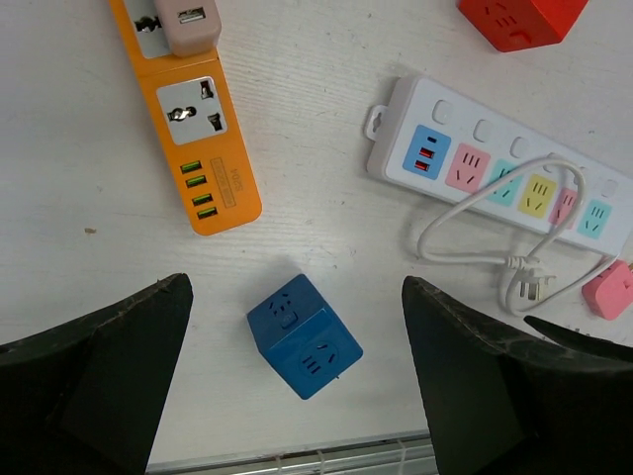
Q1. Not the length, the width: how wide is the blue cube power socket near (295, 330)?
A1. roughly 5.7 cm

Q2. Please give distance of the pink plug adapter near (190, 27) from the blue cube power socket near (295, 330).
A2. roughly 19.0 cm

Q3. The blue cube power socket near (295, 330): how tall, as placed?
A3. roughly 6.0 cm

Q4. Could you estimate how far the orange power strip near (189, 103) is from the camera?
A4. roughly 23.1 cm

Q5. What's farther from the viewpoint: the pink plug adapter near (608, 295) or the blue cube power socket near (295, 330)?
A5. the pink plug adapter

